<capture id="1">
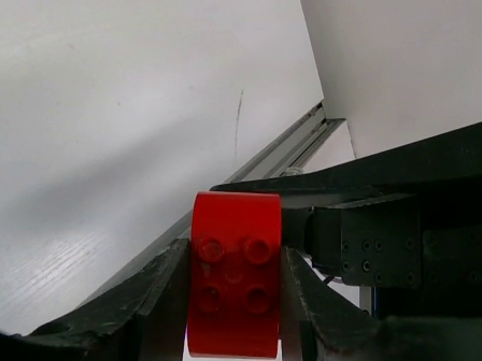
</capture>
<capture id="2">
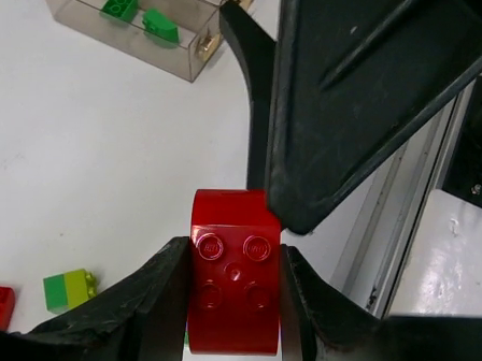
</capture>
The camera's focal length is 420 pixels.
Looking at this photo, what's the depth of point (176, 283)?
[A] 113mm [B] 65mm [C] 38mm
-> [A]
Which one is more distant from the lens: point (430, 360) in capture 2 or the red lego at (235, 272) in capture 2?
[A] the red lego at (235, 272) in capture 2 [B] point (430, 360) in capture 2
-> [A]
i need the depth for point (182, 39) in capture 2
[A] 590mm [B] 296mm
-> [A]
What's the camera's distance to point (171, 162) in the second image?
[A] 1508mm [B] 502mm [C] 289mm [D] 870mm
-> [B]
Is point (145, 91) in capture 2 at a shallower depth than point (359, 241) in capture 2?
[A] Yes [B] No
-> [B]
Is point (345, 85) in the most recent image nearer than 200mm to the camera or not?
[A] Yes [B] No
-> [A]
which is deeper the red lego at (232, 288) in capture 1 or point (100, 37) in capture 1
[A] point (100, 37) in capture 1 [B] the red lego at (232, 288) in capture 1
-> [A]
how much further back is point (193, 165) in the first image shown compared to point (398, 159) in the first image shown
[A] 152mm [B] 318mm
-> [B]
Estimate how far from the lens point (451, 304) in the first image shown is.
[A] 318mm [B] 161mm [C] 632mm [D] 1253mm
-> [B]
